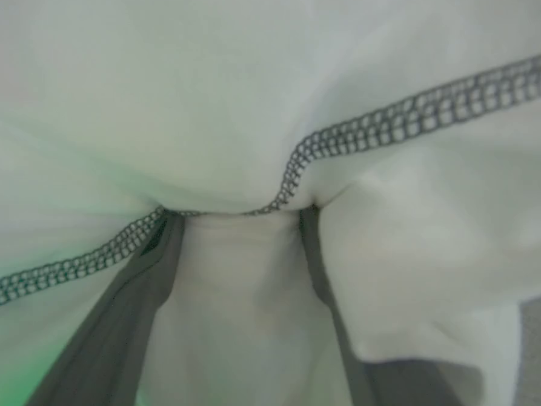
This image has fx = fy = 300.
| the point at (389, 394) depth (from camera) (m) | 0.06 |
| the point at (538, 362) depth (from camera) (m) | 0.11 |
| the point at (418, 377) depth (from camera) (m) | 0.06 |
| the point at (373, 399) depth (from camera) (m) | 0.06 |
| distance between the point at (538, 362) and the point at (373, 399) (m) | 0.09 |
